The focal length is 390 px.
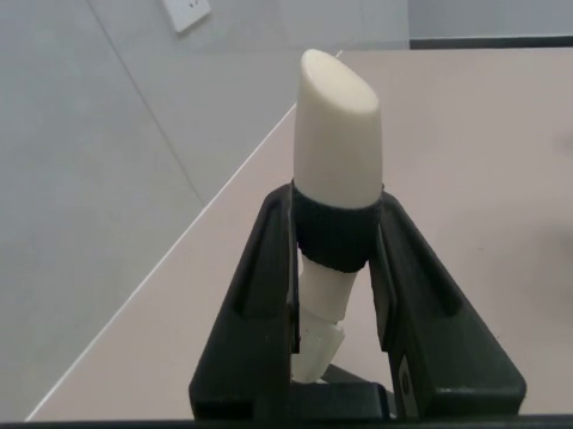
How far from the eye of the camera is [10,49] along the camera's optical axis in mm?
439

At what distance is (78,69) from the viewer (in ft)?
1.658

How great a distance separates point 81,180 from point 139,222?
116 mm

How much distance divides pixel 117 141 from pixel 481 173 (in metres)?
0.579

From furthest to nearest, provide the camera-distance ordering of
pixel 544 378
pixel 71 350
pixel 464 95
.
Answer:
pixel 464 95, pixel 71 350, pixel 544 378

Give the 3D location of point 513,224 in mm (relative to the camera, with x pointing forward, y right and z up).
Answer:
(551, 333, -15)

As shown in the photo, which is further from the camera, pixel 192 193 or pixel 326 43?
pixel 326 43

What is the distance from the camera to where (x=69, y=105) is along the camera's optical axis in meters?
0.504

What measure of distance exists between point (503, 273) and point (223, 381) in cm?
52.8

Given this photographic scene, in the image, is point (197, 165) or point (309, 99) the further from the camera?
point (197, 165)

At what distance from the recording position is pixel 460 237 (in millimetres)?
555

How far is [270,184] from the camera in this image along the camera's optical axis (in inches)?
29.76

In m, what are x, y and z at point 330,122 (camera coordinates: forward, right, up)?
(0.081, 0.009, 0.019)

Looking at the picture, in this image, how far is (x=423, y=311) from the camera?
0.236ft

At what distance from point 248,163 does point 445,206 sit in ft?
1.347

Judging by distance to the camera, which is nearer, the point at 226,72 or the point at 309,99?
the point at 309,99

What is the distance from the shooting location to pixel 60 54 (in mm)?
483

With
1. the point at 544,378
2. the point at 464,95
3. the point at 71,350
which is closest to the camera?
the point at 544,378

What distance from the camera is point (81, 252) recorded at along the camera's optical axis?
0.551m

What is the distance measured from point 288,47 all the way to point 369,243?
88.9cm

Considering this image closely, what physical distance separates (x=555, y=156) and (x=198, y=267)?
0.625 meters

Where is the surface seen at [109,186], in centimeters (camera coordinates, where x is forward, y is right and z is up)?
(56.9, -25.5, 4.0)

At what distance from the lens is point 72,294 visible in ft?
1.802
